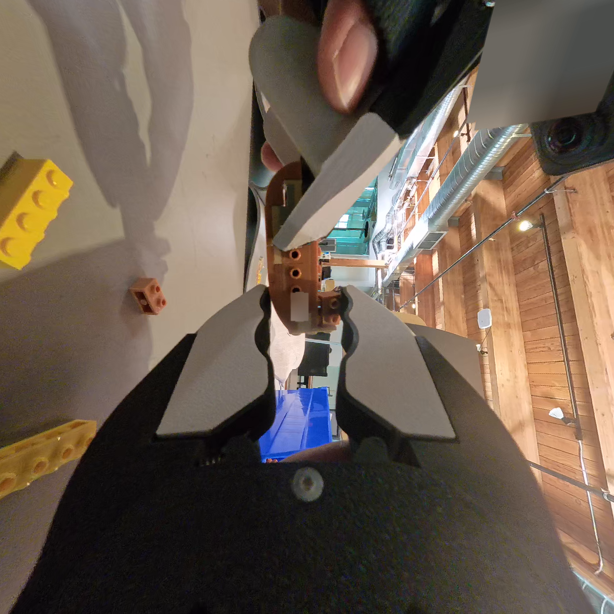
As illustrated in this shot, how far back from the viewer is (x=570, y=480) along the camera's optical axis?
6.539 ft

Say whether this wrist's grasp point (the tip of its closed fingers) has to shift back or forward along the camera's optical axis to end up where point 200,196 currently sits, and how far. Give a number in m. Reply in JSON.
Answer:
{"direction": "forward", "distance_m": 0.036}

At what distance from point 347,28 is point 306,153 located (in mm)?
32

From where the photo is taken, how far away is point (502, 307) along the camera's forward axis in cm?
336.4

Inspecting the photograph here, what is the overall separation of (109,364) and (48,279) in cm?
4.3

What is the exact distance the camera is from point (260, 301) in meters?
0.111

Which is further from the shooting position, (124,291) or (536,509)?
(124,291)

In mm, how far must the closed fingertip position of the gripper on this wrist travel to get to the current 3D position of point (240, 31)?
267

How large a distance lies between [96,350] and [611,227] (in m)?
3.532

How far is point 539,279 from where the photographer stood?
3.038 m

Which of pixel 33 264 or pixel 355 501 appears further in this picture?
pixel 33 264

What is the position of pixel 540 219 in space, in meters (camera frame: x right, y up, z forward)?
(2.697, 1.008, 2.970)

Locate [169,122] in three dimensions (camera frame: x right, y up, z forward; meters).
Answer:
(-0.076, 0.102, 0.142)

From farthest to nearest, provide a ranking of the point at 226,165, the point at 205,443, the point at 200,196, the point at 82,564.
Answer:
the point at 226,165, the point at 200,196, the point at 205,443, the point at 82,564

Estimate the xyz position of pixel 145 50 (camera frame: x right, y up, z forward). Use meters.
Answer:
(-0.076, 0.121, 0.121)

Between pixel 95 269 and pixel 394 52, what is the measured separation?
127 millimetres

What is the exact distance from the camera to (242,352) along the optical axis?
3.35 inches

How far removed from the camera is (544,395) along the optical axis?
2.903m

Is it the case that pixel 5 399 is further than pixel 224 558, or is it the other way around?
pixel 5 399

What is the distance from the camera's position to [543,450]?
9.490 feet

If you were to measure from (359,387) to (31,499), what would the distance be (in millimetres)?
111

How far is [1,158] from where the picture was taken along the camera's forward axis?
2.78 inches

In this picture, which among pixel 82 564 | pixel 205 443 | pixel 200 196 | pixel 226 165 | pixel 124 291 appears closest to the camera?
pixel 82 564

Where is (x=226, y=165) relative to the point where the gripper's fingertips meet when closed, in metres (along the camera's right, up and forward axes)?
(-0.069, 0.113, 0.078)

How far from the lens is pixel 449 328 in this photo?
4532mm

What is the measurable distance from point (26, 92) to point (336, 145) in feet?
0.306

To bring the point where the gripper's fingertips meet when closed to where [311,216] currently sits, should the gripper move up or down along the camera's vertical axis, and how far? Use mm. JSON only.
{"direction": "up", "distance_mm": 24}
